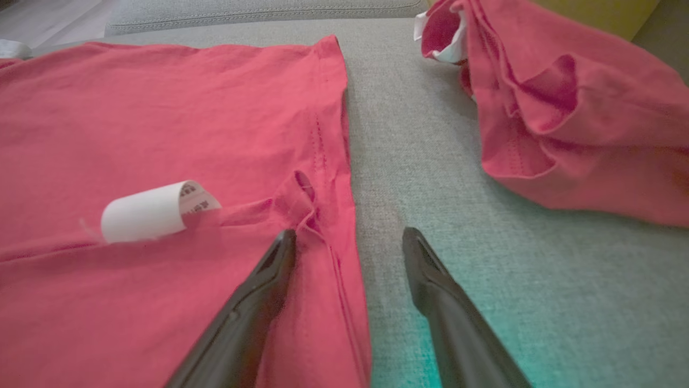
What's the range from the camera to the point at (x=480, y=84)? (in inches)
4.4 inches.
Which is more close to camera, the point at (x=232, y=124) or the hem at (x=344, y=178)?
The hem at (x=344, y=178).
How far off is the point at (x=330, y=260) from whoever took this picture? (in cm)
9.5 centimetres.
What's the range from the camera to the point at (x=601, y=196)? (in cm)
10.1 centimetres.
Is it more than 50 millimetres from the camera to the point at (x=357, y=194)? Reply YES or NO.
YES.
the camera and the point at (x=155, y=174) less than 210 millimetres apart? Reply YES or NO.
YES.
